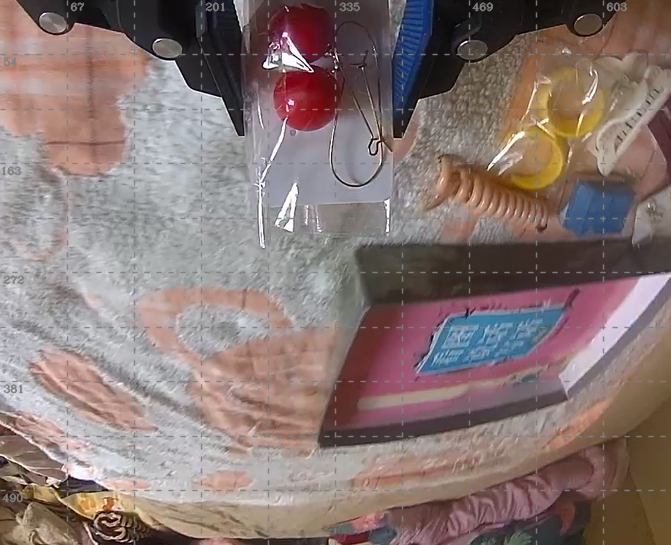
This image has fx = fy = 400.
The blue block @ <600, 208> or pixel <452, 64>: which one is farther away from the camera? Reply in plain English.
Between the blue block @ <600, 208> and pixel <452, 64>, the object deeper in the scene is the blue block @ <600, 208>.
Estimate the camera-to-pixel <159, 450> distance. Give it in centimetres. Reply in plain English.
The z-distance from the camera to pixel <159, 450> is 42.5 cm.
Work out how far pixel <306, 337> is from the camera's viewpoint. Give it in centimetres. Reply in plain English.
In camera coordinates, pixel <306, 337> has a depth of 26.3 cm.
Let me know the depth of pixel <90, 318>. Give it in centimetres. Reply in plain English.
Along the camera's viewing axis, pixel <90, 318> is 22.5 cm out.
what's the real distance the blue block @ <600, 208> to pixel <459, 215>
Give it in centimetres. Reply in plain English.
From the blue block @ <600, 208> to pixel <459, 215> it is 8.6 cm.
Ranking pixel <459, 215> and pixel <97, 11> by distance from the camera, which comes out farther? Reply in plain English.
Out of pixel <459, 215> and pixel <97, 11>, the one further from the camera is pixel <459, 215>.
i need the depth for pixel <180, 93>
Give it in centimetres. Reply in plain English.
The distance from the camera to pixel <180, 93> is 13.8 cm.
